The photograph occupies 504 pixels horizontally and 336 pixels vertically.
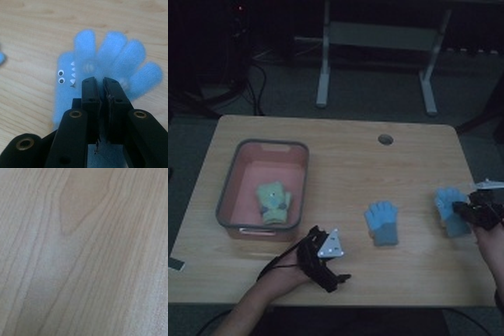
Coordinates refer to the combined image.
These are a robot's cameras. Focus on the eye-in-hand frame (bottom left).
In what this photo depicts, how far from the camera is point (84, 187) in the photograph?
0.473ft

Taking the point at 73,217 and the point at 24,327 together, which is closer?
the point at 24,327

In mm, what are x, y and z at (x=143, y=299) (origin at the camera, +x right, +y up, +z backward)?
(24, -19, -112)

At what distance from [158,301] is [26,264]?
0.059 meters

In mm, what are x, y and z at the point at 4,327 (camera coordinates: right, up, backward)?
(-32, -31, -110)

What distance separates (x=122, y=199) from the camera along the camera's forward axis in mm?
139

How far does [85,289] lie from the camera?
116mm

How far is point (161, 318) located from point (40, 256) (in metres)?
0.058

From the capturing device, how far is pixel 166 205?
135 mm

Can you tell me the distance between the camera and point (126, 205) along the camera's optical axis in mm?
137

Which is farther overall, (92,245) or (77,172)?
(77,172)

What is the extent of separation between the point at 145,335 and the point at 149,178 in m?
0.080

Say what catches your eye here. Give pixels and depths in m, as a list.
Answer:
- desk (136, 234): 0.128 m

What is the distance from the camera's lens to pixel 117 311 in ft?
0.363

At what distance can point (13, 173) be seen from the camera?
153 millimetres

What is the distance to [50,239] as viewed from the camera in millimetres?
129

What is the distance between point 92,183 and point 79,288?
58 millimetres
